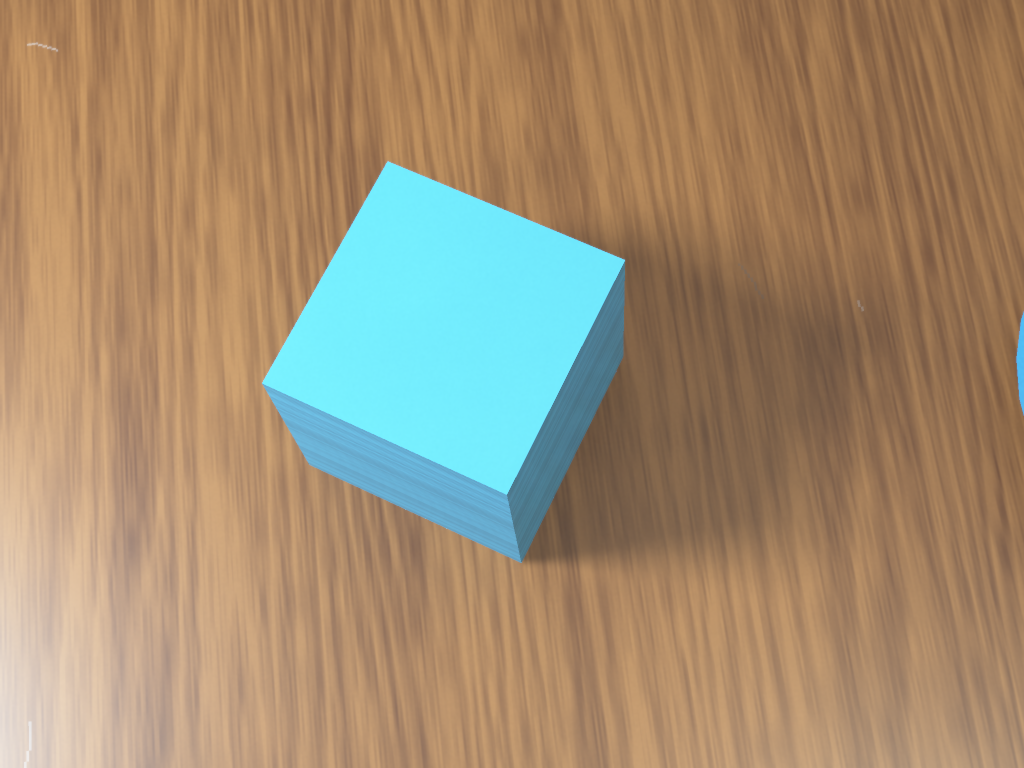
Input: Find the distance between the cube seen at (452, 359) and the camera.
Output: 29.7 cm
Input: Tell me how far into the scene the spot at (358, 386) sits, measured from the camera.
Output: 29.6 cm
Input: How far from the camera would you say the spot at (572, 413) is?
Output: 31.8 cm
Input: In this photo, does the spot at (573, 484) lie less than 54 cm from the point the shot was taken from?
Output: yes
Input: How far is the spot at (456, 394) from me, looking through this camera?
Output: 29.5 cm
